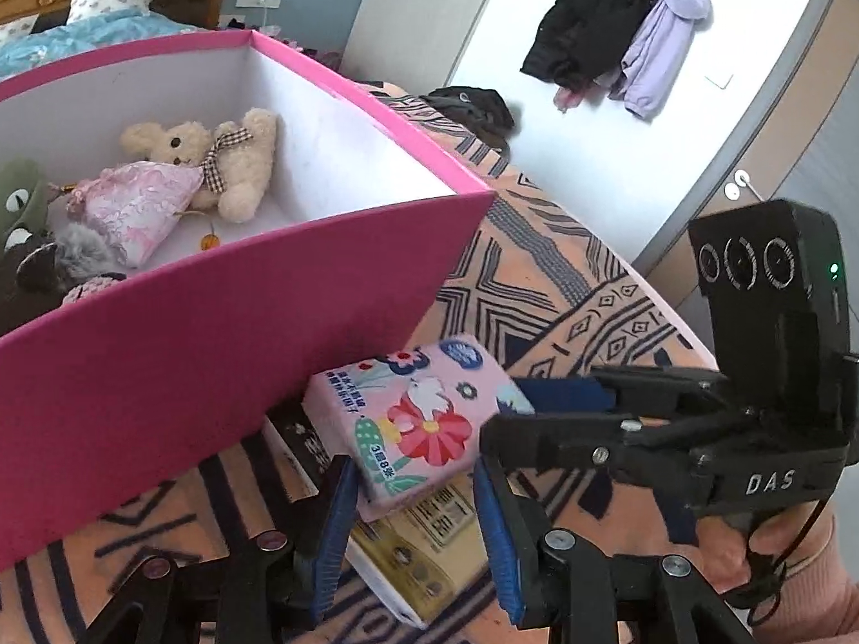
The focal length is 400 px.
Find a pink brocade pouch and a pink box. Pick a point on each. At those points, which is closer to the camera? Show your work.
Pink brocade pouch: pixel (134, 203), depth ~ 15.6 cm
Pink box: pixel (410, 412), depth ~ 13.2 cm
Comparison: 13.2 < 15.6
Closer: pink box
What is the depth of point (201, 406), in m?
0.112
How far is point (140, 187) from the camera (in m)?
0.160
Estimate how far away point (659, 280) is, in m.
1.241
